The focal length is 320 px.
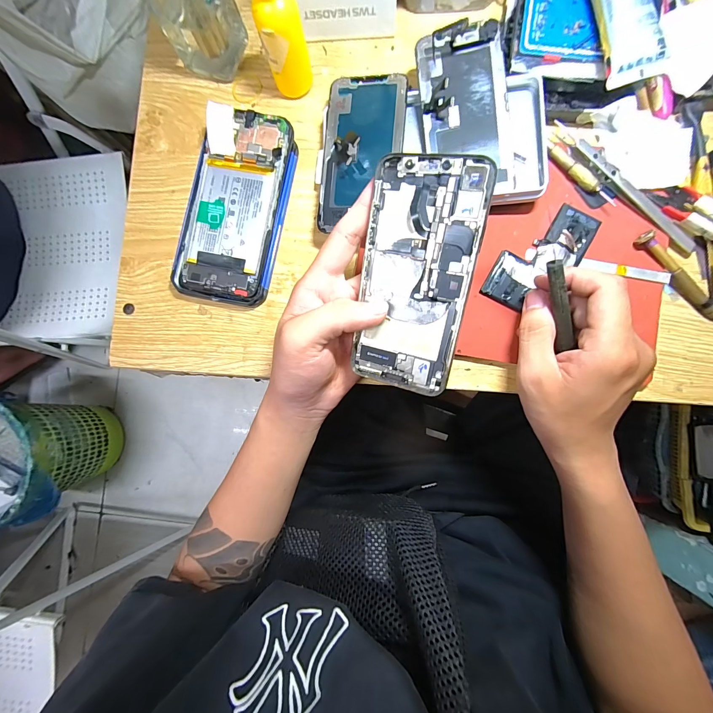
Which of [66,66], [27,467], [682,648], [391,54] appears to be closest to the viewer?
[682,648]

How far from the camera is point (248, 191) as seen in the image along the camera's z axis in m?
0.283

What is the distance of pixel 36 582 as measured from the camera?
41.32 inches

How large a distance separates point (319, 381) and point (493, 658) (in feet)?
0.768

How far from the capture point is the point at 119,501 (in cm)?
106.6

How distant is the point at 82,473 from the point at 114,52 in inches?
39.19

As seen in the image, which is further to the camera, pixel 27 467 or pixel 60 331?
pixel 27 467

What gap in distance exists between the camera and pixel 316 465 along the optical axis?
375 millimetres

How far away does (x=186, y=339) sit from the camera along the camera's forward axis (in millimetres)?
302

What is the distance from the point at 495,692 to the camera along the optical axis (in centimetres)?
20.3

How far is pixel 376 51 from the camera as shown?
0.308 metres

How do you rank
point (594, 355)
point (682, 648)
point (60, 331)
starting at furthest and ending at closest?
point (60, 331) → point (682, 648) → point (594, 355)

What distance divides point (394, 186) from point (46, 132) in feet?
2.735

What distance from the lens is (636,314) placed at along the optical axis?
10.54 inches

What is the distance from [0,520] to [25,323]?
46.5cm

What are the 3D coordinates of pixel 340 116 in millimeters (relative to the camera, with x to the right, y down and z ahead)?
(-14, -208, 282)

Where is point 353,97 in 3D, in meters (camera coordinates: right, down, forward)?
(-0.003, -0.226, 0.283)

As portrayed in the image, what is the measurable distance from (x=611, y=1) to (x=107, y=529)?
1.563 meters

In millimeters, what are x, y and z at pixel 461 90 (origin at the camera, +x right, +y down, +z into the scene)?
(86, -218, 266)

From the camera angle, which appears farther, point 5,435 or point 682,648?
point 5,435

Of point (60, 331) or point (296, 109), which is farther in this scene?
point (60, 331)

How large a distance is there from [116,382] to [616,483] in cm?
131.8

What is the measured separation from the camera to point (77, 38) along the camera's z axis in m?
0.433
